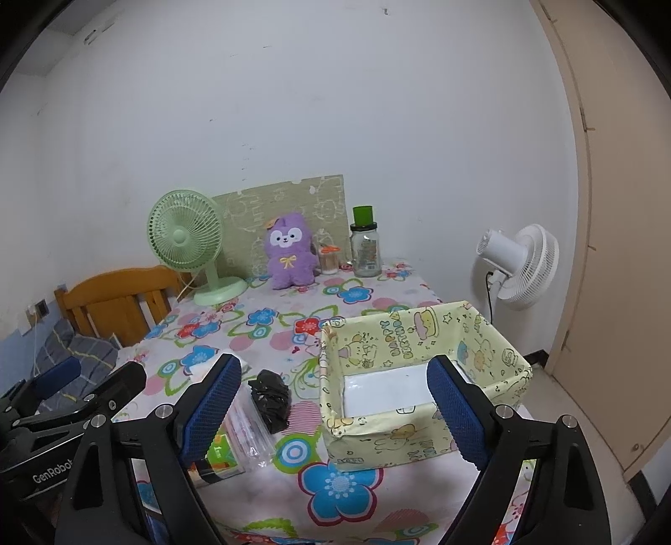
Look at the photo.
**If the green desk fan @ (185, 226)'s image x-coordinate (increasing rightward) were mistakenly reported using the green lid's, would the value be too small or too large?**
too large

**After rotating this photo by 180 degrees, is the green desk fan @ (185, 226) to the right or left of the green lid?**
right

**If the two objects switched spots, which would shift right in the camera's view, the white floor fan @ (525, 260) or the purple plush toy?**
the purple plush toy

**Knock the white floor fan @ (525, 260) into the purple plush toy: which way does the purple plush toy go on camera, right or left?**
left

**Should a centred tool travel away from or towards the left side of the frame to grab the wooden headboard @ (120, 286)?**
towards

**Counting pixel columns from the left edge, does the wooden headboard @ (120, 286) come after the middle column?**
no

